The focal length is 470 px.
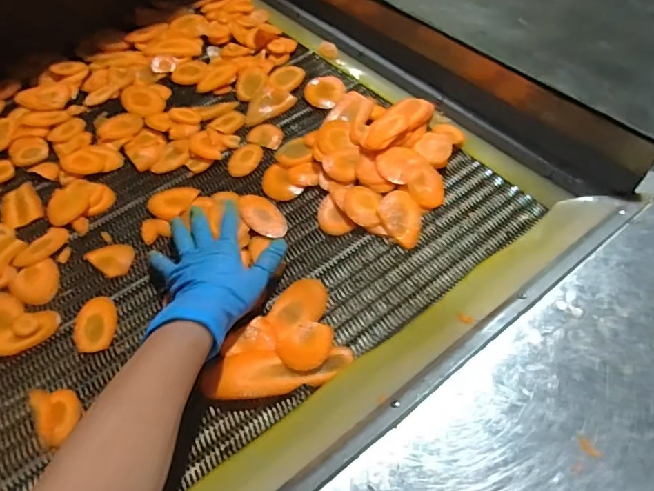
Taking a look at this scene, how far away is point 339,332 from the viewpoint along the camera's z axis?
0.483 m

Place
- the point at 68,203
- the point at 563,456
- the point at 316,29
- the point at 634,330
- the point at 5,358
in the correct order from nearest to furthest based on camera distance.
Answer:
the point at 563,456, the point at 634,330, the point at 5,358, the point at 68,203, the point at 316,29

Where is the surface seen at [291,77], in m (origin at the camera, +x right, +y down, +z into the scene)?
(-0.055, -0.259, 0.720)

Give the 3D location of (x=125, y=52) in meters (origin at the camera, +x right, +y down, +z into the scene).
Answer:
(-0.340, -0.326, 0.790)

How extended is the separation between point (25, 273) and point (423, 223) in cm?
46.1

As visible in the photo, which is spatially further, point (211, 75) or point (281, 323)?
point (211, 75)

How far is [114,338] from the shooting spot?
0.485 m

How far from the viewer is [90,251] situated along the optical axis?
54.8cm

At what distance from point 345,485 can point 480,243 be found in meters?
0.308

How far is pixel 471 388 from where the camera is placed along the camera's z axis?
1.272ft

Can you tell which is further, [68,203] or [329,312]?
[68,203]

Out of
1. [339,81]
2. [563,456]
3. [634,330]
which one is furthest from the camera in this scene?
[339,81]

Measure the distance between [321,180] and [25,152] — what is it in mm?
429

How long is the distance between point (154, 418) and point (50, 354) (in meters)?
0.224

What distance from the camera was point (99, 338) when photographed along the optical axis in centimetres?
48.4

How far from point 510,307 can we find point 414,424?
147 mm

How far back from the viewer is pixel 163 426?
0.332 metres

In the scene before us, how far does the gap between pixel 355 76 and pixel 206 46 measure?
0.868 ft

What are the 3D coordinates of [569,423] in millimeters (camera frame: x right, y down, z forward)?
(190, 140, 367)

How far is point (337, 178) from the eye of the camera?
1.927 ft

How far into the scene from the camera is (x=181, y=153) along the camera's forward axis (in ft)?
2.109

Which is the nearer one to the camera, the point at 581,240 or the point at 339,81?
the point at 581,240

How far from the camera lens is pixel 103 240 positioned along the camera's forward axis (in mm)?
565
